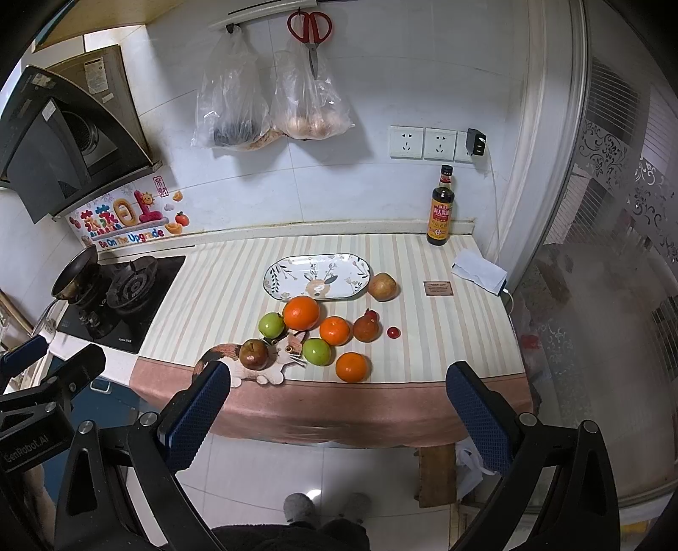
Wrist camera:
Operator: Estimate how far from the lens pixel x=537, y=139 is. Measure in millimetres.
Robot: 401mm
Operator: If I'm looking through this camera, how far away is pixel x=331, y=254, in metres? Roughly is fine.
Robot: 0.72m
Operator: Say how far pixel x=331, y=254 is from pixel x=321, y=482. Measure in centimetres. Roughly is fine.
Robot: 100cm
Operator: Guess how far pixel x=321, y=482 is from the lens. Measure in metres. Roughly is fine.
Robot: 0.95m
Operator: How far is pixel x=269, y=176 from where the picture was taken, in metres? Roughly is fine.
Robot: 0.69m
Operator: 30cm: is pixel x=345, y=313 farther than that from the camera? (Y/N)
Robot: Y
